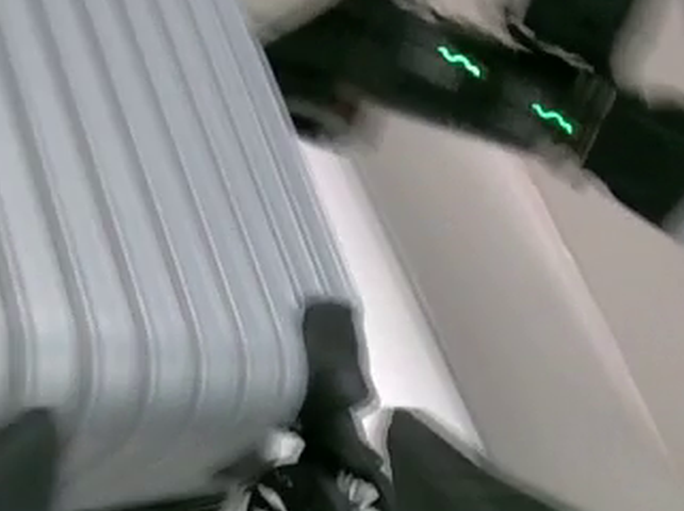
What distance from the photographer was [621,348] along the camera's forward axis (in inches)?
36.08

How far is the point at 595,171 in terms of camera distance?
45.6 cm

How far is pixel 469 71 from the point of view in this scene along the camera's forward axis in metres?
0.46

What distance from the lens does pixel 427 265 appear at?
1034 mm

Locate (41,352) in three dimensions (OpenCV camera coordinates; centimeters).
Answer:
(-8.0, 2.5, 21.4)

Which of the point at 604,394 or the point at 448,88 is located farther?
the point at 604,394

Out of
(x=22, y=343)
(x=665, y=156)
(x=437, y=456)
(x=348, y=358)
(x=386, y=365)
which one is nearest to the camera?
(x=437, y=456)

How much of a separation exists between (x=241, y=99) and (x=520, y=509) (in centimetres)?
29.4

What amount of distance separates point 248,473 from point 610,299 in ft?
2.24

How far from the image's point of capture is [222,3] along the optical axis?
1.296 ft

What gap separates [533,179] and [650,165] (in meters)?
0.53

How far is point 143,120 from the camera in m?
0.30

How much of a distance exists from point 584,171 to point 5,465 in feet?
1.29

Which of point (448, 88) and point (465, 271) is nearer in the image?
point (448, 88)

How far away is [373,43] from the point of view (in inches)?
17.96

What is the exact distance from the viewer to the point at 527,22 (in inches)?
18.26

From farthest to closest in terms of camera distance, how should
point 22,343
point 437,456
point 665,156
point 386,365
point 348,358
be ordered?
1. point 386,365
2. point 665,156
3. point 348,358
4. point 22,343
5. point 437,456

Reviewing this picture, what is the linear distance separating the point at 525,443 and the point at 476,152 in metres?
0.34

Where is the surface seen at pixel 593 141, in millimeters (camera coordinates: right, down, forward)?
(130, -59, 454)

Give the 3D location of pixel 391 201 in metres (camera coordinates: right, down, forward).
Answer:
(0.060, -0.069, 1.064)

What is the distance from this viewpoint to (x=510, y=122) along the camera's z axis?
46.8 centimetres

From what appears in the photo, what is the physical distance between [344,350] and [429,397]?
608 mm

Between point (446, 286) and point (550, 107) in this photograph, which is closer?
point (550, 107)
